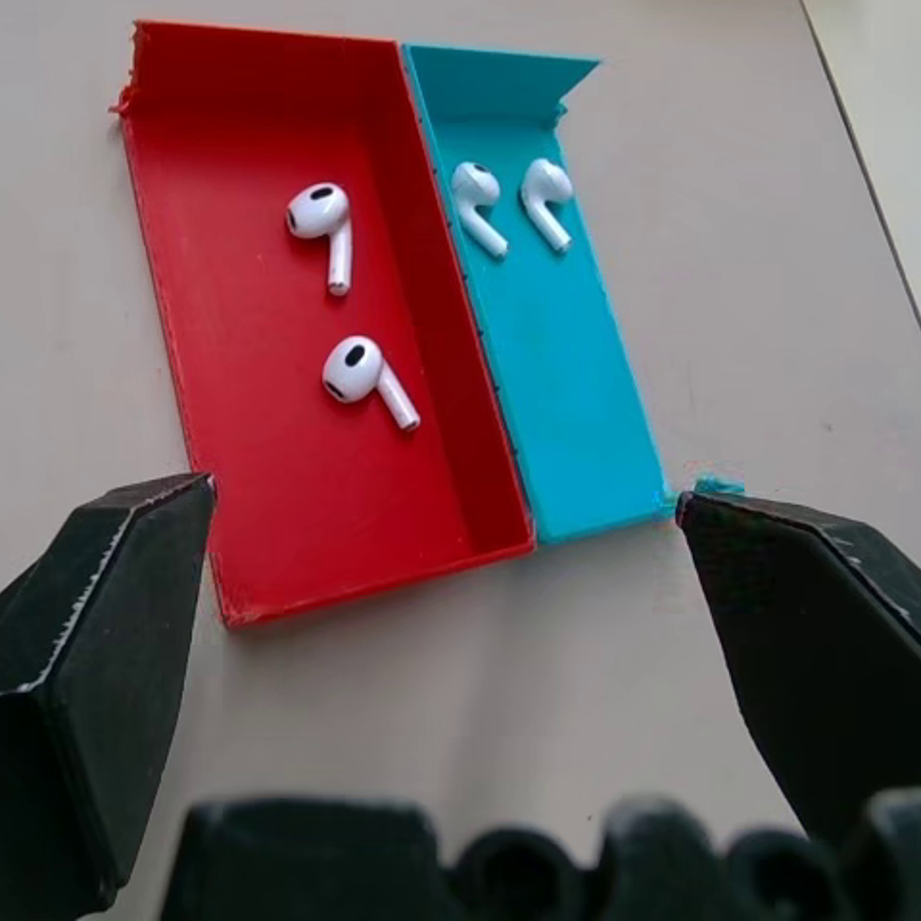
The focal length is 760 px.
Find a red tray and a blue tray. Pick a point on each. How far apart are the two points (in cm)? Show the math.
Red tray: at (340, 507), depth ≈ 19.7 cm
Blue tray: at (490, 104), depth ≈ 24.4 cm
Gap across the image ≈ 13.4 cm
Depth gap = 24.4 − 19.7 = 4.7 cm
Total distance = √(gap across the image² + depth gap²) = √(13.4² + 4.7²) = 14.2 cm
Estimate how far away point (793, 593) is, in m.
0.08
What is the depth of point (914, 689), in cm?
6.3
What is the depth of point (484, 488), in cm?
19.9
